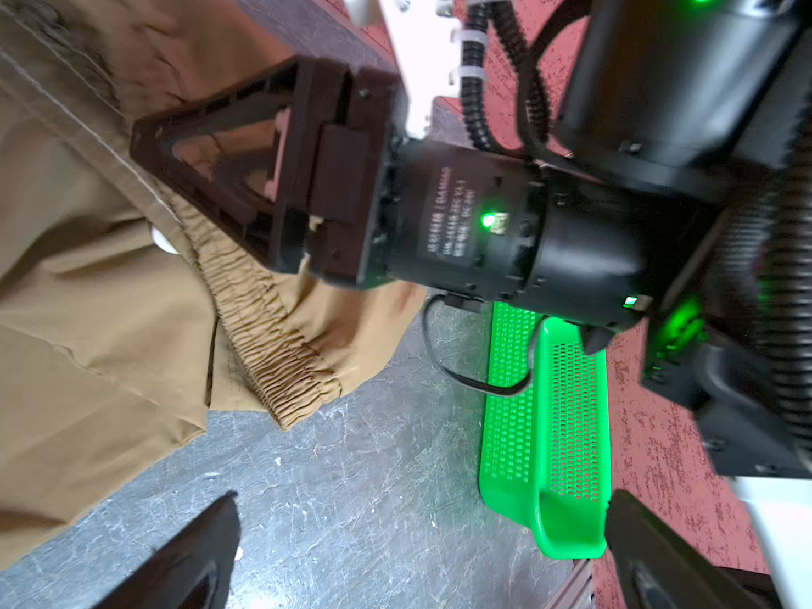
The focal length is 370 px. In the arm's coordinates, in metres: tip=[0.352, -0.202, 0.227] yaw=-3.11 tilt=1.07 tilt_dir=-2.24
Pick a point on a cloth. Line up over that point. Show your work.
Cloth: pixel (77, 344)
Spot straight below the gripper: (152, 457)
Error right in the picture ≈ -0.046 m
Error up in the picture ≈ 0.059 m
Picture right, in the arm's axes = (cos(yaw), sin(yaw)) = (cos(-3.11), sin(-3.11)) = (-1.000, -0.032)
Picture up, in the arm's axes = (-sin(yaw), cos(yaw)) = (0.032, -1.000)
Move = error right × picture right + error up × picture up = -0.046 × (-1.000, -0.032) + 0.059 × (0.032, -1.000) = (0.048, -0.058) m
New position = tip + move = (0.352, -0.202) + (0.048, -0.058) = (0.400, -0.260) m
Distance to move = √(0.048² + (-0.058)²) = 0.075 m
Lined up to begin with (within 0.02 m)? 0.075 ≥ 0.02, so no
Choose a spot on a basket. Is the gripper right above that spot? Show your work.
Basket: pixel (546, 431)
Spot straight below the gripper: (152, 457)
Error right in the picture ≈ 0.397 m
Error up in the picture ≈ 0.002 m
Picture right, in the arm's axes = (cos(yaw), sin(yaw)) = (cos(-3.11), sin(-3.11)) = (-1.000, -0.032)
Picture up, in the arm's axes = (-sin(yaw), cos(yaw)) = (0.032, -1.000)
Move = error right × picture right + error up × picture up = 0.397 × (-1.000, -0.032) + 0.002 × (0.032, -1.000) = (-0.397, -0.015) m
New position = tip + move = (0.352, -0.202) + (-0.397, -0.015) = (-0.045, -0.217) m
Distance to move = √((-0.397)² + (-0.015)²) = 0.397 m
Lined up (within 0.02 m)? 0.397 ≥ 0.02, so no
